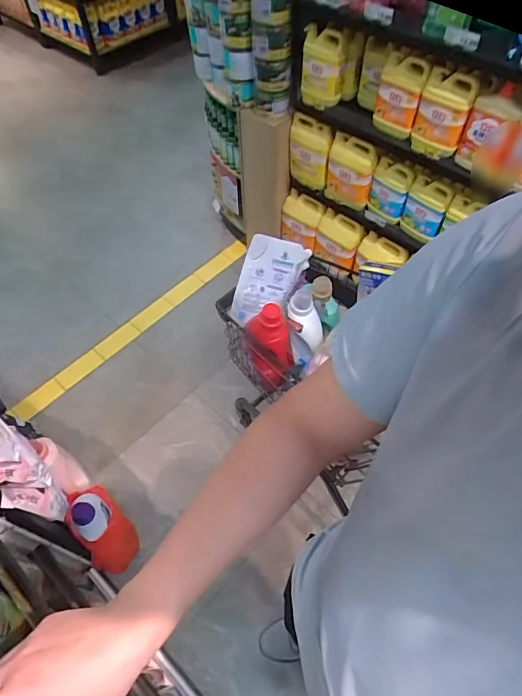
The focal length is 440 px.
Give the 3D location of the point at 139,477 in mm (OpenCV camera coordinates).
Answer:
(-452, 479, 1626)

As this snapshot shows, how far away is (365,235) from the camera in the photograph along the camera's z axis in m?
2.04

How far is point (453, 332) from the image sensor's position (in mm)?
301

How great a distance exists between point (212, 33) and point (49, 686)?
2.47 metres

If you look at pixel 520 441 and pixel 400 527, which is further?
pixel 400 527

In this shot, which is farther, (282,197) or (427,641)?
(282,197)

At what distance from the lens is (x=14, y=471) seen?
0.86 m

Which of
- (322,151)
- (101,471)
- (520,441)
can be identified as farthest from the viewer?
(322,151)

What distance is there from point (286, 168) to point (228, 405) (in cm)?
120.9

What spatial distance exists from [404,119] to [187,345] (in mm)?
1285

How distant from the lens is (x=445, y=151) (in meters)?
1.52

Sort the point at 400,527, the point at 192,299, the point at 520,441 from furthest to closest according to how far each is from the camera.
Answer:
the point at 192,299
the point at 400,527
the point at 520,441

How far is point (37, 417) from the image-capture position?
70.05 inches

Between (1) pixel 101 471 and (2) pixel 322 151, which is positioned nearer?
(1) pixel 101 471

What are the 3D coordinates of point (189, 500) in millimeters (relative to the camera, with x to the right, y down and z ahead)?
(-260, 556, 1602)

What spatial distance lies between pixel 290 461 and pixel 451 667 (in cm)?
20.9

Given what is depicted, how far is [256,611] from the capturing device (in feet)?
4.65

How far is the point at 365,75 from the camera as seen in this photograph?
5.555 ft

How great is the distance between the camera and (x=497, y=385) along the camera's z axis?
27.8 cm

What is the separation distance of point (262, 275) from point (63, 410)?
104.2 centimetres

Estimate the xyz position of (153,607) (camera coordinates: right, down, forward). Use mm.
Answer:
(-95, 230, 389)

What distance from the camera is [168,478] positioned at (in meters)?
1.64

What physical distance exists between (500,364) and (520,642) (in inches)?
6.48
